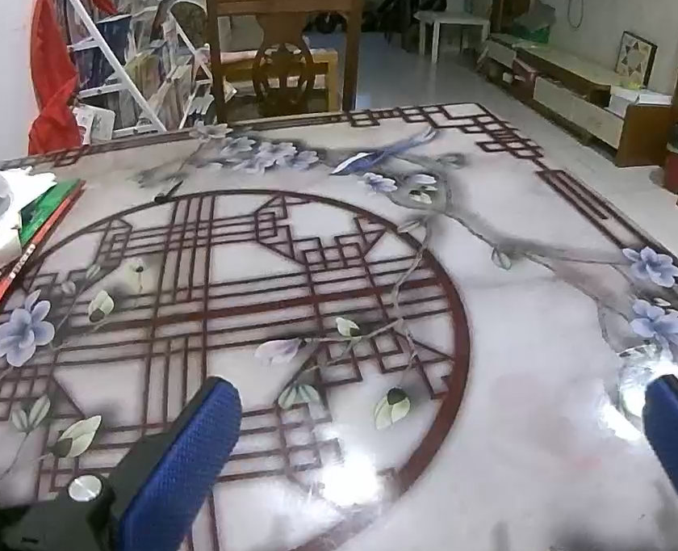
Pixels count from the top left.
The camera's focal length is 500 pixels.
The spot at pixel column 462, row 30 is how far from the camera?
424.3 centimetres.
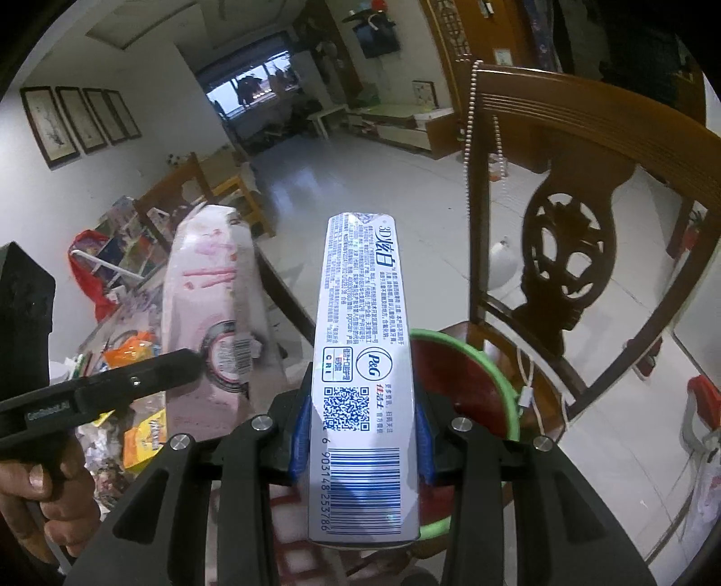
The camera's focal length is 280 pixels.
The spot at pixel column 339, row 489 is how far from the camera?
7.5 centimetres.
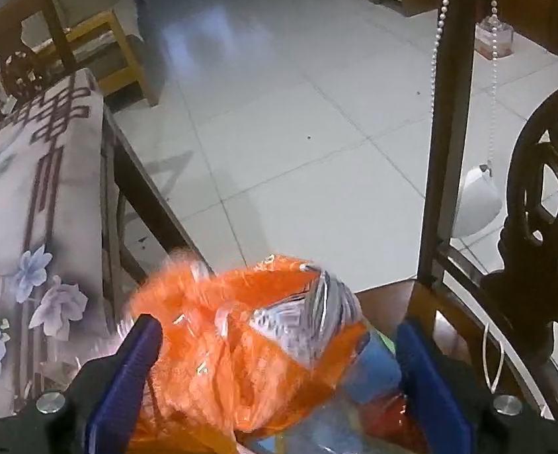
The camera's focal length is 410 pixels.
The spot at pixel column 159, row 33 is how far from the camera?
290.0 centimetres.
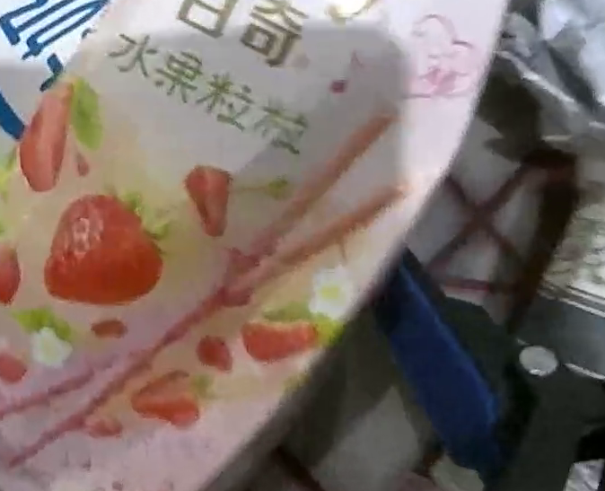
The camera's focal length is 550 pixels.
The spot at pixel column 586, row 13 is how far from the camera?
10.4 centimetres.
